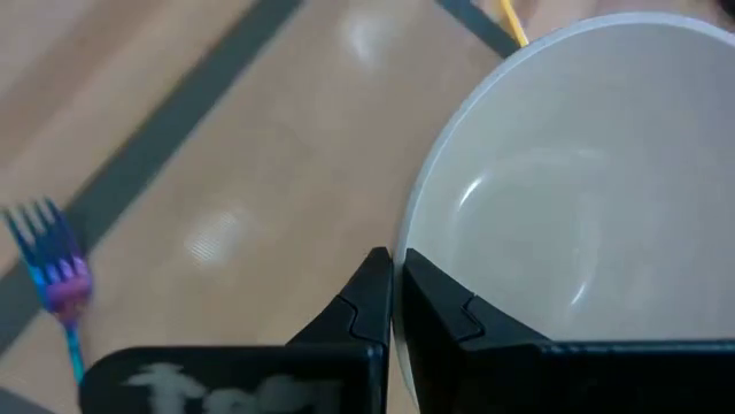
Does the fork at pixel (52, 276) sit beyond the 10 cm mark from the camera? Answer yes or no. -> yes
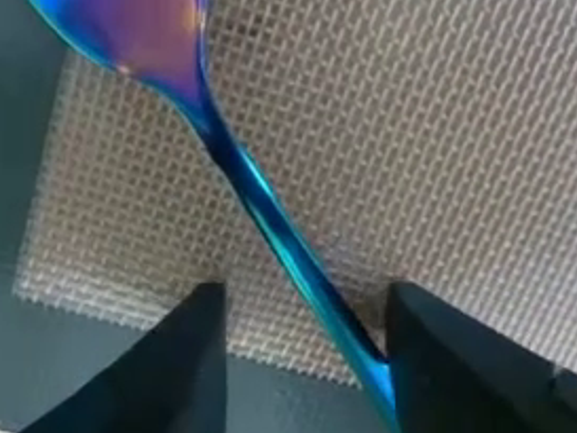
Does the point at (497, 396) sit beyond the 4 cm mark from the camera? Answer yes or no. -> yes
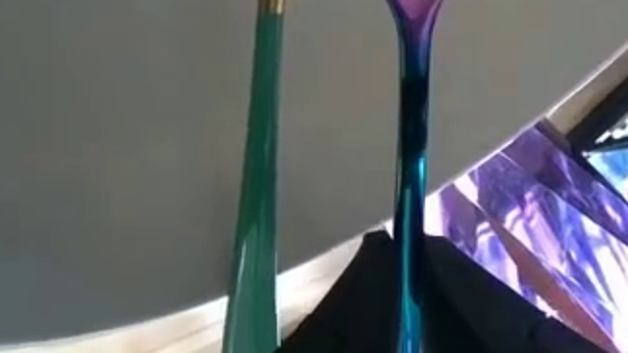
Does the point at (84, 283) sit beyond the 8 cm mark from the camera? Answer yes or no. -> yes
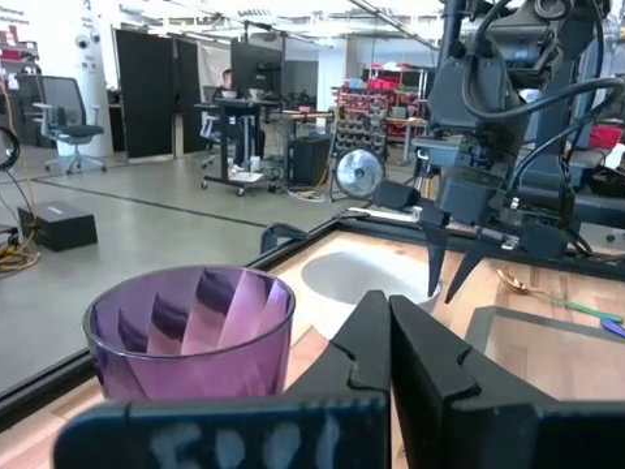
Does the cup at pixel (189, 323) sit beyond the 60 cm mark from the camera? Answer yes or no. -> no
